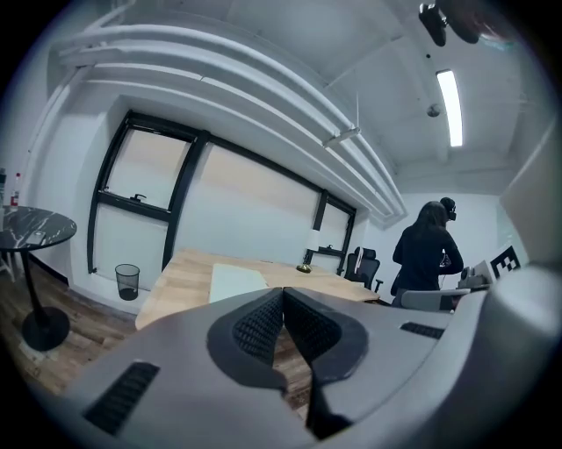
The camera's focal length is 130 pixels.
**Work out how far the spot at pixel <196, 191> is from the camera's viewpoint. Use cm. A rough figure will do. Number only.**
113

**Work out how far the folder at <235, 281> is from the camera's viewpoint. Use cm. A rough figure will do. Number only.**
48

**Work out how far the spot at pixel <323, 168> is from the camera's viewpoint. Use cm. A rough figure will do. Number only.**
144

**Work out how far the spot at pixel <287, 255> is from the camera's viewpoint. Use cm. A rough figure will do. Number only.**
167

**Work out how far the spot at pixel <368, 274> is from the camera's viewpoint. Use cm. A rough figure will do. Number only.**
171

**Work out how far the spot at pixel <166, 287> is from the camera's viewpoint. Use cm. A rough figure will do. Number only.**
35

